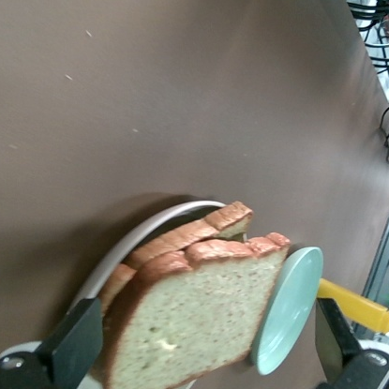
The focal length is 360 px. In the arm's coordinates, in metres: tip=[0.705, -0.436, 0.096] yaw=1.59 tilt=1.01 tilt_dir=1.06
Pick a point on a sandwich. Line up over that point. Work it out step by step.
Sandwich: at (201, 313)
Where the gripper would land: (74, 222)
Gap right in the image ≈ 0.033 m
Gap up in the image ≈ -0.068 m
Image right, in the arm's axes = (cos(yaw), sin(yaw)) = (cos(1.59), sin(1.59)) = (-0.019, 1.000)
Image up, in the arm's axes = (-sin(yaw), cos(yaw)) = (-1.000, -0.019)
Move = gap right * image right + gap up * image up = 0.033 * (-0.019, 1.000) + (-0.068) * (-1.000, -0.019) = (0.067, 0.034) m
New position = tip + move = (0.705, -0.436) + (0.067, 0.034) = (0.772, -0.402) m
Length of the move = sqrt(0.067^2 + 0.034^2) = 0.075 m
Lined up before the move (within 0.02 m)? 0.075 >= 0.02, so no
